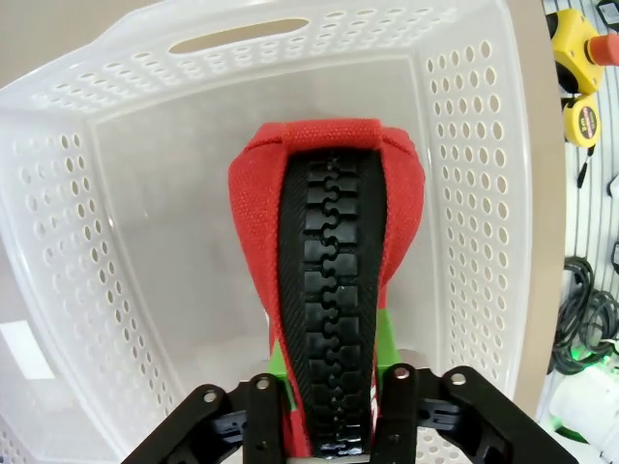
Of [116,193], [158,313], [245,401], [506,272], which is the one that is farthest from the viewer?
[158,313]

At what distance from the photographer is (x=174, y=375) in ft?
0.688

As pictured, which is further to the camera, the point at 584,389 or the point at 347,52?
the point at 584,389

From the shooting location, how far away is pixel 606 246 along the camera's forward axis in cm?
40.9

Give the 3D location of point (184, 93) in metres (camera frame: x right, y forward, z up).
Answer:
(-0.065, 0.163, 0.075)

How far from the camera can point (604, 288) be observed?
43.3 centimetres

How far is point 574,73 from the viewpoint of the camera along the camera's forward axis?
0.928 ft

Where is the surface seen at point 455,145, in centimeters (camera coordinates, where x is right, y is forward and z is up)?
(7.3, 16.5, 4.7)

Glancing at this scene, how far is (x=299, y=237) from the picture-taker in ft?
0.277

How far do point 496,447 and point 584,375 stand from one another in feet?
1.879

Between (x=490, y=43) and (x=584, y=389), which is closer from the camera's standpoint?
(x=490, y=43)

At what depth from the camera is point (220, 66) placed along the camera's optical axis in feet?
0.481

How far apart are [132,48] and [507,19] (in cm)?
14.1

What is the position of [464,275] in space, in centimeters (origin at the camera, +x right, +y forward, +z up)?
(8.8, 18.7, -2.2)

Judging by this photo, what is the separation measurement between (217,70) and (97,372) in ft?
0.519

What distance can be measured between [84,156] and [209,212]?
7.8 cm

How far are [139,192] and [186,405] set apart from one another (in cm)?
12.5

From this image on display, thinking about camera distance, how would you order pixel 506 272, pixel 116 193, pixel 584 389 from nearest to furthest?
pixel 506 272, pixel 116 193, pixel 584 389

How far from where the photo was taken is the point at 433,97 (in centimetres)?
16.9

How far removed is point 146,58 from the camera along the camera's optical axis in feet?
0.360

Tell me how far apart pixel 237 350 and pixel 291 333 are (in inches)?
5.30

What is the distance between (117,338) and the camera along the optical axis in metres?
0.164

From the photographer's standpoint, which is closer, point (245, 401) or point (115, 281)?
point (245, 401)
